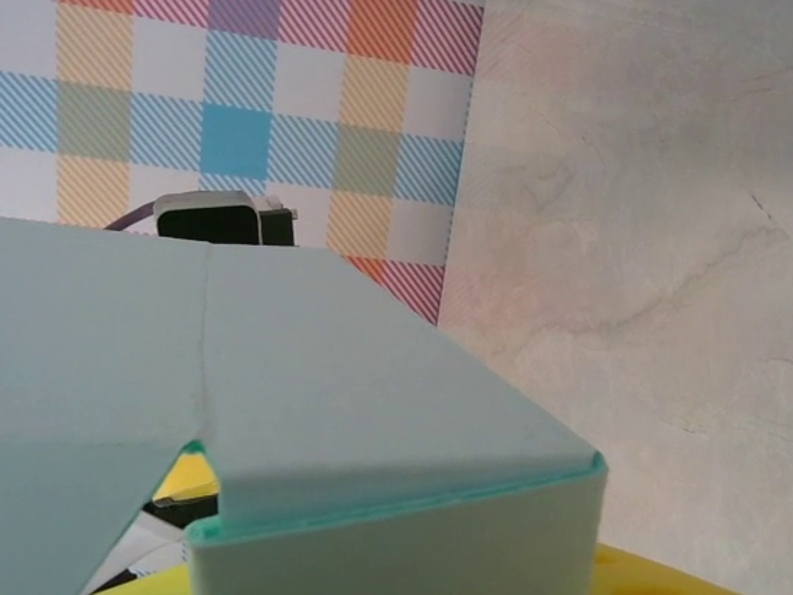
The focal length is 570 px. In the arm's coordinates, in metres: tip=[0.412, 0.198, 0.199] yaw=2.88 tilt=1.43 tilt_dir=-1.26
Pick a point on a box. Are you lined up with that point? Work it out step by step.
Box: pixel (370, 419)
Going straight down, the gripper lands: right of the picture
Gap right in the picture ≈ 0.037 m (measured in the arm's xy plane; from this camera angle, the point appears left of the landing spot)
Gap up in the picture ≈ 0.009 m
Picture right, in the arm's axes = (cos(yaw), sin(yaw)) = (cos(2.88), sin(2.88)) = (-0.966, 0.259)
Picture up, in the arm's axes = (-sin(yaw), cos(yaw)) = (-0.259, -0.966)
Move = gap right × picture right + gap up × picture up = 0.037 × (-0.966, 0.259) + 0.009 × (-0.259, -0.966) = (-0.038, 0.001) m
Goal = tip + move = (0.412, 0.198) + (-0.038, 0.001) = (0.374, 0.199) m
Length of the move = √((-0.038)² + 0.001²) = 0.038 m
Lined up (within 0.02 m)? 0.038 ≥ 0.02, so no
